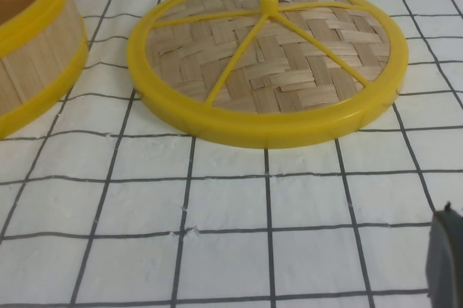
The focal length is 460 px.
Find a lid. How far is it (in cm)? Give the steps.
Location: (273, 61)
Edges: (129, 63), (407, 63)
Size in the image = 407 − 129 = 278 px
True size ≈ 21.0 cm
Distance from the camera = focal length × true size ÷ size in the image = 460 × 21.0 ÷ 278 = 34.7 cm
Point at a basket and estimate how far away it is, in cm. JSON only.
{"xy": [14, 71], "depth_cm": 29.7}
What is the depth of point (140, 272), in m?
0.24
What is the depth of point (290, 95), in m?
0.31
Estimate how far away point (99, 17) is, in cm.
42.7
